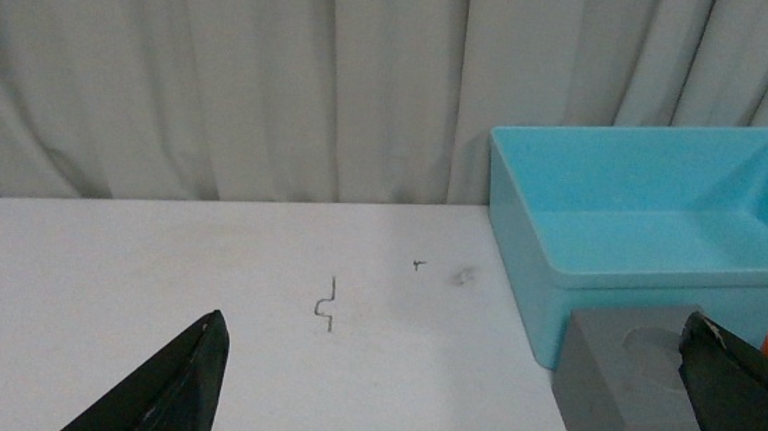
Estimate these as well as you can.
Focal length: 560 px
Would the hand remain short of the round-recess cube seen at x=635, y=421 following a 5.5 cm forward move along its axis? Answer yes or no.
Answer: yes
Identify whether the round-recess cube seen at x=635, y=421 is left or right of the gripper in the image.
Answer: The round-recess cube seen at x=635, y=421? right.
From the gripper's perspective, how far above or below its aim is the round-recess cube seen at x=635, y=421? Answer in centimeters.
Answer: Roughly 17.6 cm down.
